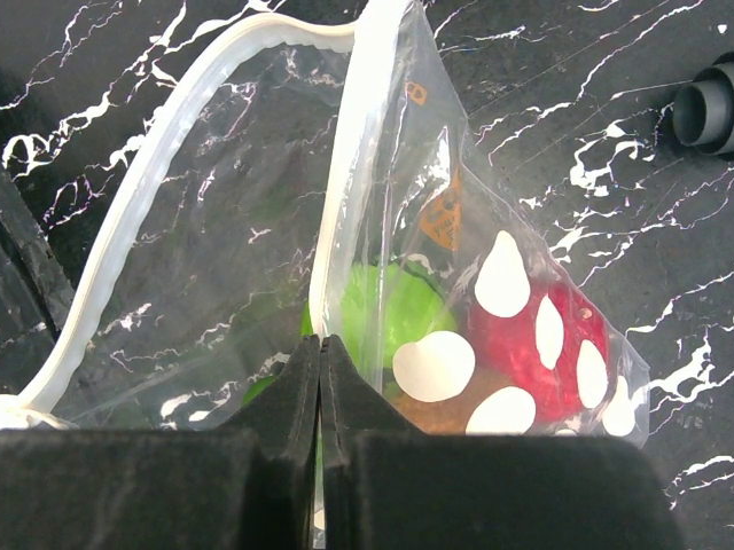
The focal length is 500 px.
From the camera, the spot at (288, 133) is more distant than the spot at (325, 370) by 193 mm.
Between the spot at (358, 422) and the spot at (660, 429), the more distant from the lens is the spot at (660, 429).
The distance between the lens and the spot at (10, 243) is 325 mm.
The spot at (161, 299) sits 319 mm from the camera.
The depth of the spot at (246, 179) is 308 mm.
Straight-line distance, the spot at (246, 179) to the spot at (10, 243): 177 mm.
